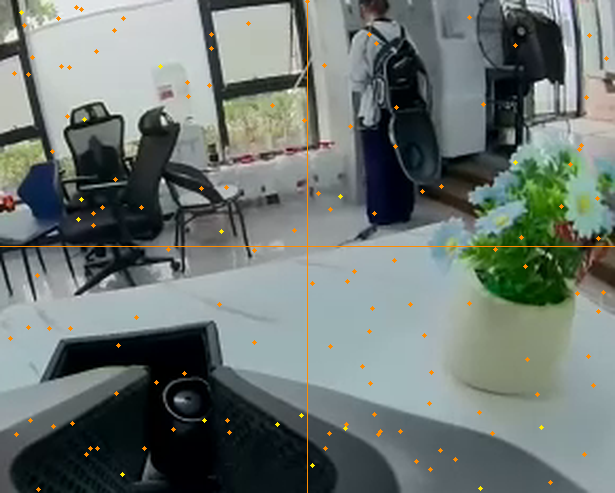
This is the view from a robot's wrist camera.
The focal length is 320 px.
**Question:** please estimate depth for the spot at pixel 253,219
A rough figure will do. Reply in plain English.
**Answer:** Approximately 102 inches.

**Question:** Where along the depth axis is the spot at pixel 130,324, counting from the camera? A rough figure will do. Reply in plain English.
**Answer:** Looks like 13 inches.

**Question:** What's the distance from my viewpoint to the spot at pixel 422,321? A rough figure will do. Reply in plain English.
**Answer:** 14 inches or so.

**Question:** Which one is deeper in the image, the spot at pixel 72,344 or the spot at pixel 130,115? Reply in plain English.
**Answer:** The spot at pixel 130,115, I'd say.

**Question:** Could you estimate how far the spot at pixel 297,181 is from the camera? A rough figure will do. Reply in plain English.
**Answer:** Its depth is about 109 inches.

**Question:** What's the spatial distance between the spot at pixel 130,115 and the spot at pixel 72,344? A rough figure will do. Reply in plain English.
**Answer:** They're about 115 inches apart.

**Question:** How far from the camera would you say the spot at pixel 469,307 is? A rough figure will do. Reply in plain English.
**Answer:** The spot at pixel 469,307 sits about 11 inches away.

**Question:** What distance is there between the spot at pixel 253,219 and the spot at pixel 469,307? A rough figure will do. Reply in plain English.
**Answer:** Looks like 94 inches.

